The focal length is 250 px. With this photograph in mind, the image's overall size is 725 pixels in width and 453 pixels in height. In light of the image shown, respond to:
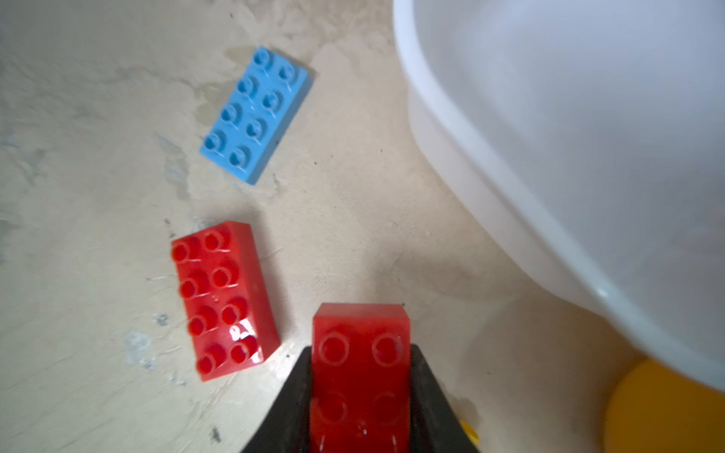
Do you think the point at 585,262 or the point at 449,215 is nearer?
the point at 585,262

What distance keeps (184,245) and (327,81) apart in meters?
0.108

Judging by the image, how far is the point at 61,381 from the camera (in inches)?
5.56

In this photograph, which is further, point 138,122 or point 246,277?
point 138,122

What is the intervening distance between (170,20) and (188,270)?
0.143m

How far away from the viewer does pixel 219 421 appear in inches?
5.23

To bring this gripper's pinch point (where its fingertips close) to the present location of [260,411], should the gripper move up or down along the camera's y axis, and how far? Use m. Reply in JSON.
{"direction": "down", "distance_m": 0.041}

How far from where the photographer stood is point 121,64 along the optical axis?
0.154 metres

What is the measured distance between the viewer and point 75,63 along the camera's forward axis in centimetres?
15.7

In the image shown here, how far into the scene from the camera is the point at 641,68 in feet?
0.415

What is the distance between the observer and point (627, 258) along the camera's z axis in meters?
0.118

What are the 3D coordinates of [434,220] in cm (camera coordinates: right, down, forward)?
(3.9, -0.1, 13.2)

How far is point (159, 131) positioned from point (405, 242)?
0.153 meters

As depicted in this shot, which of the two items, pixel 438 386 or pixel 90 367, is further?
pixel 90 367

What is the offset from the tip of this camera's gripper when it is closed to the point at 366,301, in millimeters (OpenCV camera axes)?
(5, -13, 37)

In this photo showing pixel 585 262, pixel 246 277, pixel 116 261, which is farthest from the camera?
pixel 116 261

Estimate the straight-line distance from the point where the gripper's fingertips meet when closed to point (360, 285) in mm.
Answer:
43

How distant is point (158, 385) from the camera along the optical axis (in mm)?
137

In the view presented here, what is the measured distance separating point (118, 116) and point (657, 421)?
28.7 cm

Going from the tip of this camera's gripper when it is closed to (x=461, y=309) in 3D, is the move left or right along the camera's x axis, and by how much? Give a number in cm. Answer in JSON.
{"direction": "right", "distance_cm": 5.2}

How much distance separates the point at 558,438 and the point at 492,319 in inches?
2.28

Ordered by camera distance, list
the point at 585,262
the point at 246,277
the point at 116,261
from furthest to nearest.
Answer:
the point at 116,261 → the point at 246,277 → the point at 585,262

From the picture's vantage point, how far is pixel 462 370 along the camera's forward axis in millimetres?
125

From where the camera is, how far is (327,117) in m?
0.141

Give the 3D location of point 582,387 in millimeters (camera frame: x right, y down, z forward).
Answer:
(106, 72, 120)

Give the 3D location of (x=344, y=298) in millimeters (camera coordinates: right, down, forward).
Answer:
(-7, 36, 133)

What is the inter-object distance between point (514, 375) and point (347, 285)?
3.54 inches
